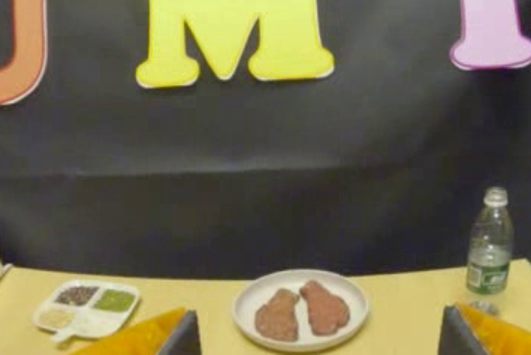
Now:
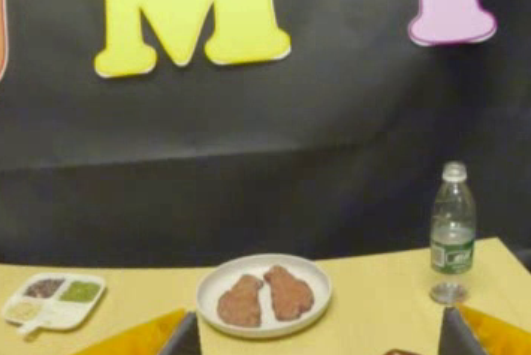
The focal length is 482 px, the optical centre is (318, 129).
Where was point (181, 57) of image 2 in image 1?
[224, 71]
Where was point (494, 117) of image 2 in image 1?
[529, 141]
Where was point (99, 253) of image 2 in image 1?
[134, 263]
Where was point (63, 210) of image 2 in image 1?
[97, 218]
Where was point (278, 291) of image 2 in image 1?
[315, 306]
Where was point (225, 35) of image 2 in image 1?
[269, 51]
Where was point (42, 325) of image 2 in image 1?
[76, 334]
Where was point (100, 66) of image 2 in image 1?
[142, 76]
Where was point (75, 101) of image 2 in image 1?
[114, 109]
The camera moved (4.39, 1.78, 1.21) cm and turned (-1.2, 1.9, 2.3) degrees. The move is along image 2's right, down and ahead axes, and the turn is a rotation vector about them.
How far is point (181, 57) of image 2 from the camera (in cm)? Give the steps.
Match in image 1: (224, 71)
Lens distortion: too large to triangulate
Depth ≈ 82.1 cm
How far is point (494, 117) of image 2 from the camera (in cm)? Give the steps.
Match in image 1: (529, 141)
Lens distortion: too large to triangulate
Depth ≈ 88.7 cm
